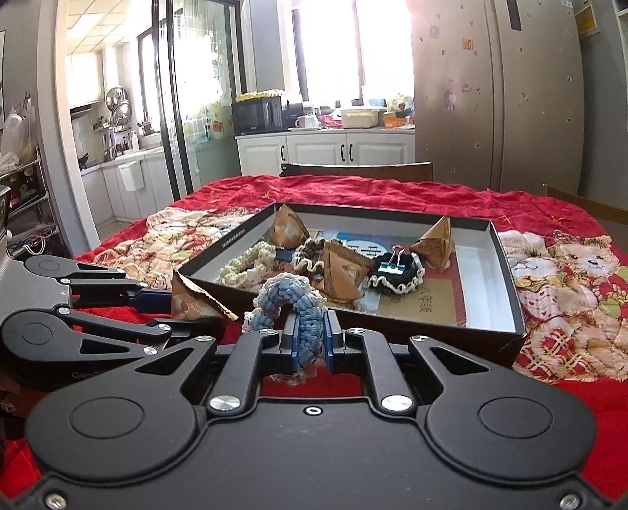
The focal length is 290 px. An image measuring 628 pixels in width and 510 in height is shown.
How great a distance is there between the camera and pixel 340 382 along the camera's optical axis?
0.194 m

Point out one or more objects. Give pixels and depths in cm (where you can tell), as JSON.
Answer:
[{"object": "red bear-print quilt", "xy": [568, 274]}, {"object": "scrunchie", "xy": [305, 310], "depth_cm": 13.1}, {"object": "binder clip", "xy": [394, 267], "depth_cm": 29.9}, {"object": "packet", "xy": [196, 302], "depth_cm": 18.9}, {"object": "black tray", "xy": [487, 290], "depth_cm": 25.8}]

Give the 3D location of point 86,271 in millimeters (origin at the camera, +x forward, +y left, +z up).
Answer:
(170, 168, -18)

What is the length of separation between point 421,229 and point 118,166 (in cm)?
342.6

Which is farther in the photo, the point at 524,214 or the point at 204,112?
the point at 204,112

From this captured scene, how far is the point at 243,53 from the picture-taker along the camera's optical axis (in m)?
2.100

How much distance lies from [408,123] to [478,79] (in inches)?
27.38

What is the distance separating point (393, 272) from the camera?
28.8 centimetres

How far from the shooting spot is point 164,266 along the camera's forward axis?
37.6 cm

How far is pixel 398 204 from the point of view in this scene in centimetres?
50.0

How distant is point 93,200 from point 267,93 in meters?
2.629

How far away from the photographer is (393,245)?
36.2 centimetres

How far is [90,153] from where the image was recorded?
9.879 ft

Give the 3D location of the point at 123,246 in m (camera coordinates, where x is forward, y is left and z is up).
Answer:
(0.447, 0.338, 0.000)

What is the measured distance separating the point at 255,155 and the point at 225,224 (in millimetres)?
1792

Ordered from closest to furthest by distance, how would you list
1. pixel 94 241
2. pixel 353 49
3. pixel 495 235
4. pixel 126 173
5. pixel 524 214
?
pixel 495 235 < pixel 524 214 < pixel 94 241 < pixel 353 49 < pixel 126 173

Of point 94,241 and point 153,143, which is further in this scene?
point 153,143

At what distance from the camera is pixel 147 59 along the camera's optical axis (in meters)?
2.714
